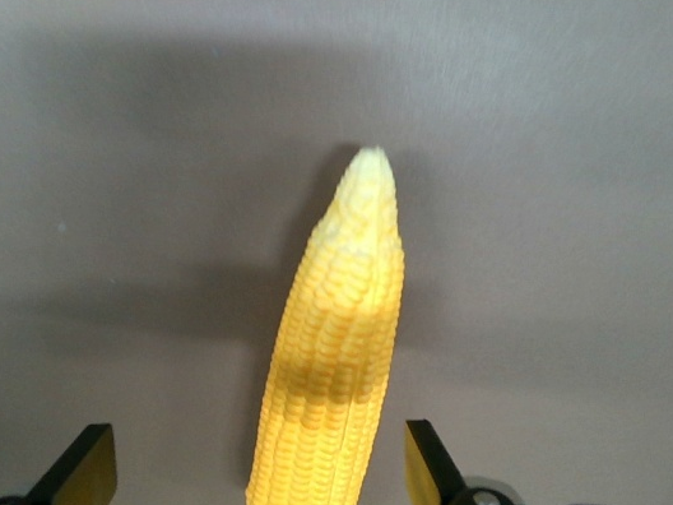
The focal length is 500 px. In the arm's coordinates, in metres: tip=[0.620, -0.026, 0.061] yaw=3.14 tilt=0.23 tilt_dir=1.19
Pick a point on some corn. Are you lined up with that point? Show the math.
Corn: pixel (329, 374)
Spot straight below the gripper: (271, 378)
Error right in the picture: about 0.022 m
Error up in the picture: about 0.010 m
Picture right, in the arm's axes = (cos(yaw), sin(yaw)) = (cos(3.14), sin(3.14)) = (-1.000, 0.002)
Picture up, in the arm's axes = (-sin(yaw), cos(yaw)) = (-0.002, -1.000)
Move = error right * picture right + error up * picture up = 0.022 * (-1.000, 0.002) + 0.010 * (-0.002, -1.000) = (-0.022, -0.010) m
Goal = tip + move = (0.620, -0.026) + (-0.022, -0.010) = (0.598, -0.036) m
Distance to move = sqrt((-0.022)^2 + (-0.010)^2) = 0.024 m
Lined up (within 0.02 m)? 0.024 >= 0.02, so no
